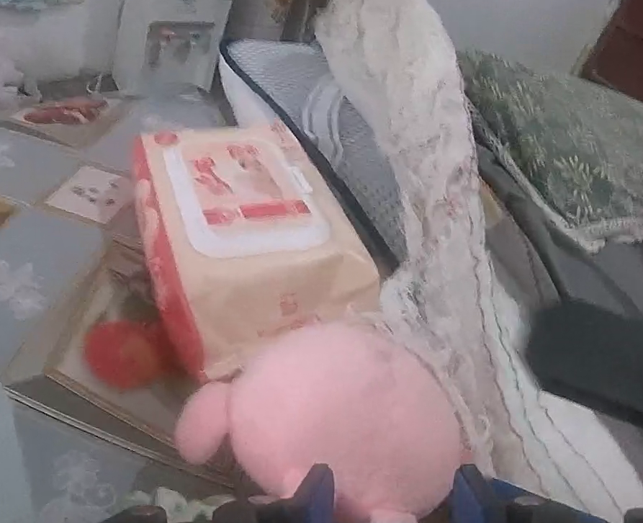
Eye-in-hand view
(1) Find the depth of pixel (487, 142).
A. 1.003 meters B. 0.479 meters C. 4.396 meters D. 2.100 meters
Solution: B
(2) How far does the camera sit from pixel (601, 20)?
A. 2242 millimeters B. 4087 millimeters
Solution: A
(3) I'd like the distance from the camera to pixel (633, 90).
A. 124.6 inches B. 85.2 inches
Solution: B
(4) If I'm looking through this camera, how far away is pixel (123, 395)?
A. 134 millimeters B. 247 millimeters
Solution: B
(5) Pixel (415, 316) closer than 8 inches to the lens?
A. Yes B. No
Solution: B
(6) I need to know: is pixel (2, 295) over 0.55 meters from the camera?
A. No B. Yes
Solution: A
